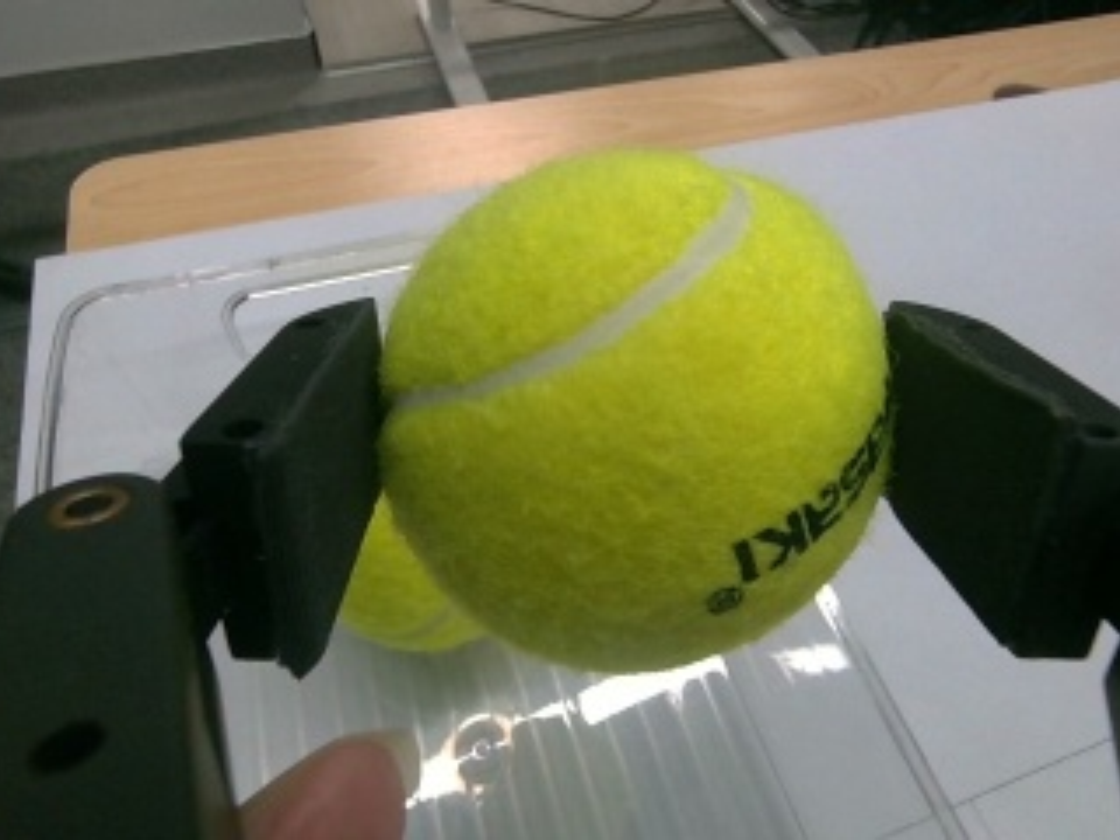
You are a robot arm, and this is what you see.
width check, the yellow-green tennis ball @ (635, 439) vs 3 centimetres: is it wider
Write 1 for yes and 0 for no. 1
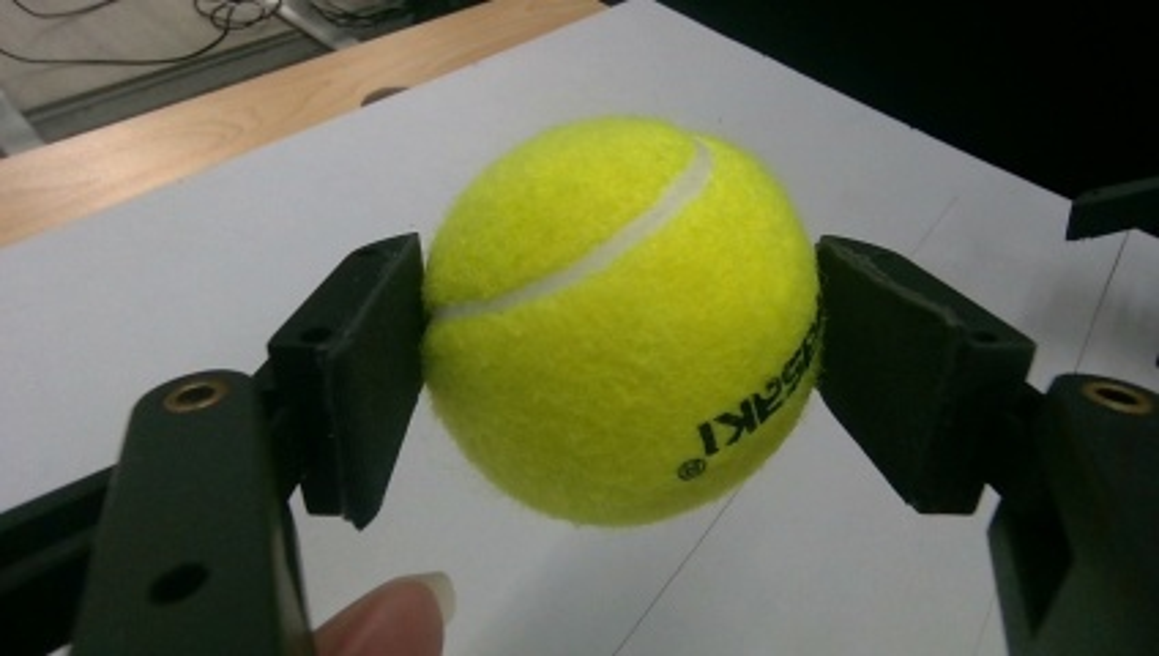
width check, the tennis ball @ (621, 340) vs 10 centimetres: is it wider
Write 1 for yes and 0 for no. 0
